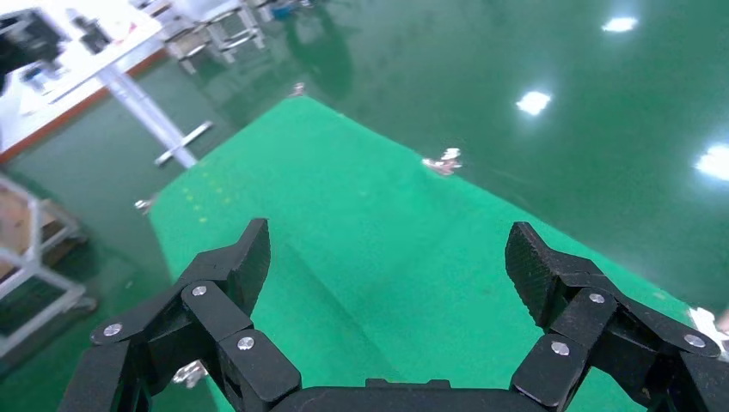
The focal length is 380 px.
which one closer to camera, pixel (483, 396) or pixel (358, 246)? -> pixel (483, 396)
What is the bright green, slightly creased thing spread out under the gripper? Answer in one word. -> Cloth
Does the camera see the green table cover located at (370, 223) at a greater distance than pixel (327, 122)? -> no
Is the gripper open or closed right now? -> It's open.
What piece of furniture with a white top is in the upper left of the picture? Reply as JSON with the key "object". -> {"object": "table"}
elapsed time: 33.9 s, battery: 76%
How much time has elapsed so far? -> So far, 33.9 s have elapsed.
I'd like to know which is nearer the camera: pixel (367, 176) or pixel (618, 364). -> pixel (618, 364)
